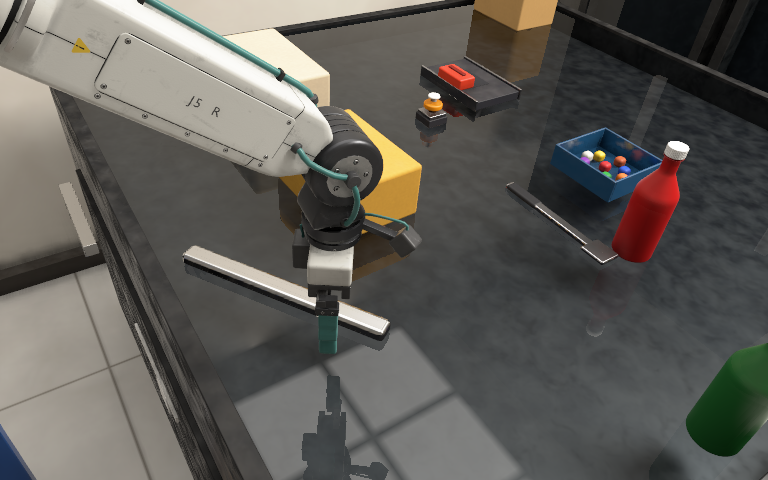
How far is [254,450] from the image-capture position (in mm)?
695

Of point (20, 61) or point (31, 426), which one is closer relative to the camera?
point (20, 61)

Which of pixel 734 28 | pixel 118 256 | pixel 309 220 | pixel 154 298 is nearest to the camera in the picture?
pixel 309 220

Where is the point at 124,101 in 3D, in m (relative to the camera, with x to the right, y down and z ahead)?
(-0.192, -0.103, 0.429)

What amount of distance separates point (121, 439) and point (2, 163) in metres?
0.933

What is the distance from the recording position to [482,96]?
56.32 inches

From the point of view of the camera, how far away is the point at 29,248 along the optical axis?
2.007m

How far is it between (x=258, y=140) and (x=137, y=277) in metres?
0.634

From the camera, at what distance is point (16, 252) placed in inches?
78.30

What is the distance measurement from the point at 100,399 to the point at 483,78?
1.422m

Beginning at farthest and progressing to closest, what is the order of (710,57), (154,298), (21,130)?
(710,57)
(21,130)
(154,298)

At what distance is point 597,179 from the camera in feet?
3.800

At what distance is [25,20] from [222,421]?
512 mm

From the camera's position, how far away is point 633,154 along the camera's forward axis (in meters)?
1.250

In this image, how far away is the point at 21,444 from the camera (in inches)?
62.16

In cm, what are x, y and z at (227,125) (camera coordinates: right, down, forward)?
(-12.9, -9.4, 47.7)

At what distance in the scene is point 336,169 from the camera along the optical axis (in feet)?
1.787

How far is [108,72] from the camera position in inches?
16.19

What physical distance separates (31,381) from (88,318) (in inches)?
10.40

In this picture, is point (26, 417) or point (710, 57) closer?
point (26, 417)

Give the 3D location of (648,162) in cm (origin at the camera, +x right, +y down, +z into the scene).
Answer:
(56.0, -16.4, 122.6)

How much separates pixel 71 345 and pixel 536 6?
1.824 meters

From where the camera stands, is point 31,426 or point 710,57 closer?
point 31,426
